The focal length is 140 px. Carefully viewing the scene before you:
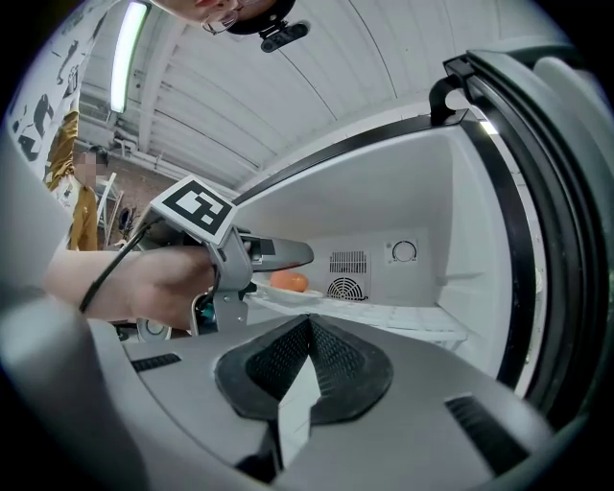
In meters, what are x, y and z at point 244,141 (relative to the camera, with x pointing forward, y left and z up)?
(1.752, 0.942, 1.501)

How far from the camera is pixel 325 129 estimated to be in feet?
4.85

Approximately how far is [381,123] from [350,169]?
202.1 cm

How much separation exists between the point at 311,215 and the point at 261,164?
8.318 feet

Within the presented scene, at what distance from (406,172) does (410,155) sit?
0.02 meters

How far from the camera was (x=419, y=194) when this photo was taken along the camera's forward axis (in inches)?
5.74

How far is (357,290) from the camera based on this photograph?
28.1cm

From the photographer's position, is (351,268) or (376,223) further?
(351,268)

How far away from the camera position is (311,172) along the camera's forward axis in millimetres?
146

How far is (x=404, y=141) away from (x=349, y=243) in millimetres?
244

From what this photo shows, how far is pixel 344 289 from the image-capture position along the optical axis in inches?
11.56

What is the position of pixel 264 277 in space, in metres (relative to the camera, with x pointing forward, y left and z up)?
(0.348, 0.111, -0.084)

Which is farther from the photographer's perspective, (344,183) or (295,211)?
(295,211)

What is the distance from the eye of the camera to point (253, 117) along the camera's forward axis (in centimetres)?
138.8

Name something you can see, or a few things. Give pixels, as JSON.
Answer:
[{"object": "white shelf", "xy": [404, 314]}]

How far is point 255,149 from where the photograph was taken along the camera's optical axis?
1.92 meters

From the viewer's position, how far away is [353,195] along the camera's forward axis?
17.5 centimetres
